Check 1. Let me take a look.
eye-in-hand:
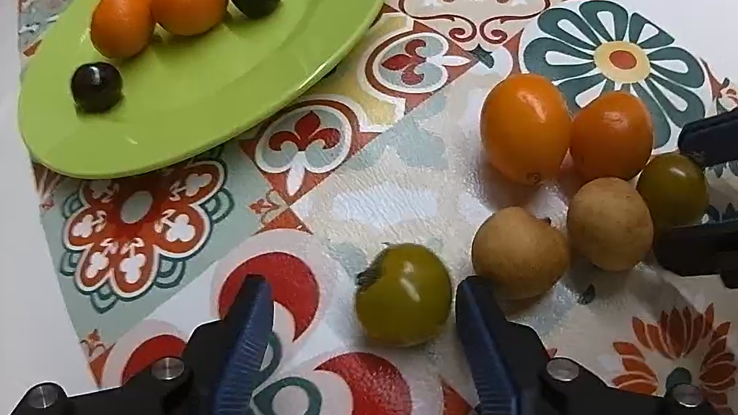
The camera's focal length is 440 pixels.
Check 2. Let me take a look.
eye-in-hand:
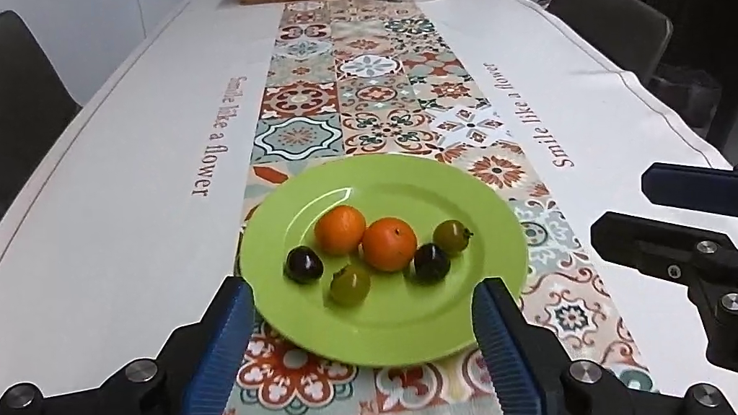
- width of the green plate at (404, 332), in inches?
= 8.4
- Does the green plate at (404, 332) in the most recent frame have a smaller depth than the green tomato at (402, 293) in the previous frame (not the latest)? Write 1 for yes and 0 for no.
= 0
